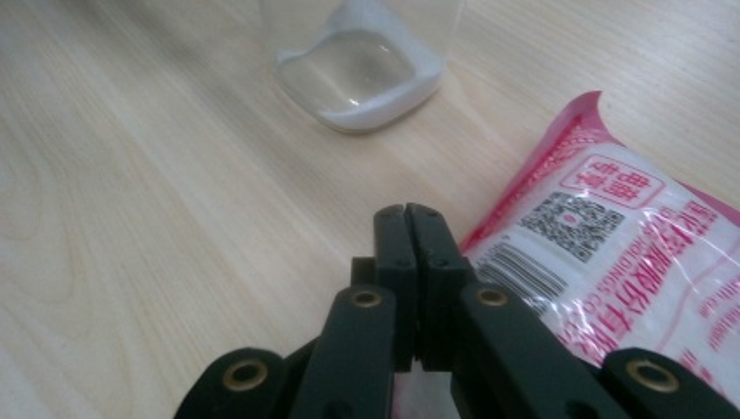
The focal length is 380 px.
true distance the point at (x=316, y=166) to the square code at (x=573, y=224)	0.100 m
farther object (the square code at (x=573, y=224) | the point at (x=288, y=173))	The point at (x=288, y=173)
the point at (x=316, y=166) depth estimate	0.162 m
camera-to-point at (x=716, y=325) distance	0.102 m
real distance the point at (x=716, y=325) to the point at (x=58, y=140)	0.236 m
